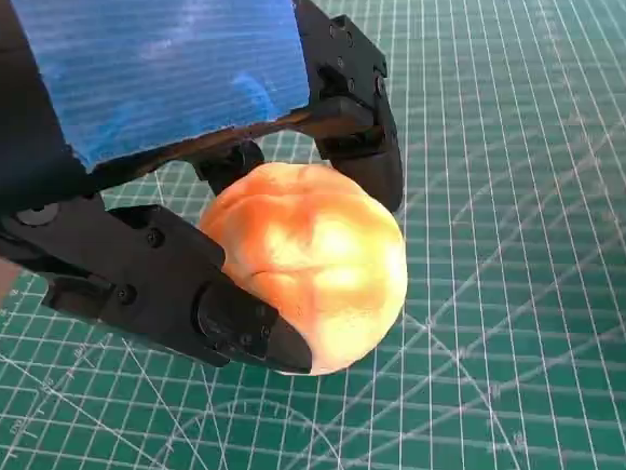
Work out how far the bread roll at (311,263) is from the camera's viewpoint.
I'd say 12.0 cm.

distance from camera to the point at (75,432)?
About 15.1 cm.

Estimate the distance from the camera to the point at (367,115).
12.2 cm or so.

